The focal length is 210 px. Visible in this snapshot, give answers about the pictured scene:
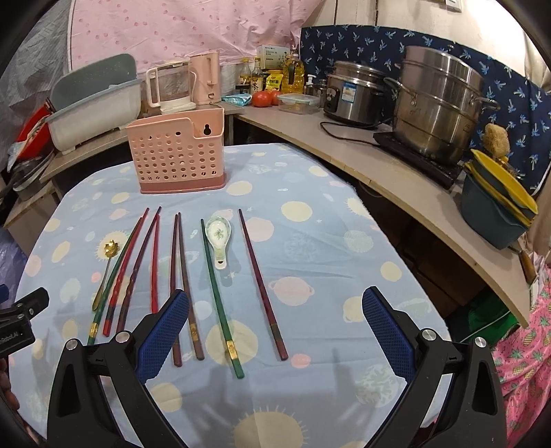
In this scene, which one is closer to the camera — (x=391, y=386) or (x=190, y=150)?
(x=391, y=386)

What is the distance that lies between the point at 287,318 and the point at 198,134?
366 millimetres

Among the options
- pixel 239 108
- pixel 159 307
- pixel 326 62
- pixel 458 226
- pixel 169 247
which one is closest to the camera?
pixel 159 307

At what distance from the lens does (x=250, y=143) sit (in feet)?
2.983

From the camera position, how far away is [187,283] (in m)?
0.239

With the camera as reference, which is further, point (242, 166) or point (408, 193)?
point (242, 166)

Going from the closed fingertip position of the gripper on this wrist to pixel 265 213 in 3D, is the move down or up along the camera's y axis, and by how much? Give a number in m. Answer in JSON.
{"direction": "up", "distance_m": 0.067}

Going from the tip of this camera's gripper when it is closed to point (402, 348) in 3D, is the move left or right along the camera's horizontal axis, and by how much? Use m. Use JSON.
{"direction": "right", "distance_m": 0.048}

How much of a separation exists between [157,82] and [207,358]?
0.903m

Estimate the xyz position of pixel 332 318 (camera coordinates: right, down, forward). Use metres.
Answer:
(0.063, 0.099, 0.223)

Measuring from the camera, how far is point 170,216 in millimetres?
331

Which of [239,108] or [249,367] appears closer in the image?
[249,367]

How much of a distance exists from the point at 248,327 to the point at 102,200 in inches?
16.60

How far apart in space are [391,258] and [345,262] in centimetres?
8.3

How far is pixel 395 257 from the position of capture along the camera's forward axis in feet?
0.976

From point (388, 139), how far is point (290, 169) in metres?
0.335

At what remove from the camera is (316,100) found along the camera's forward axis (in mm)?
786

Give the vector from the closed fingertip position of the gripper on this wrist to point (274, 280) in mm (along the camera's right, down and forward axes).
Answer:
(-4, 23, 128)

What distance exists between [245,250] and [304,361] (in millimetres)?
164

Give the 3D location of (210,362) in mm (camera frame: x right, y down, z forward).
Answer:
(-66, 129, 176)

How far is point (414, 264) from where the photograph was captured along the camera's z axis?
51.8 cm

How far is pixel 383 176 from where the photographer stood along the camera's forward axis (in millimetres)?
435

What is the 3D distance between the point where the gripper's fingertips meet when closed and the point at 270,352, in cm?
10.5

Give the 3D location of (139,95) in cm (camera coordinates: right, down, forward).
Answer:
(-51.4, -50.9, 55.4)

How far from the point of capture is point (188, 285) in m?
0.239

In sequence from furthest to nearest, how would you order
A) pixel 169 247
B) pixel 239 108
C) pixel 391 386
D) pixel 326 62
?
1. pixel 326 62
2. pixel 239 108
3. pixel 169 247
4. pixel 391 386

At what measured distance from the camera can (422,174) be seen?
0.484 metres
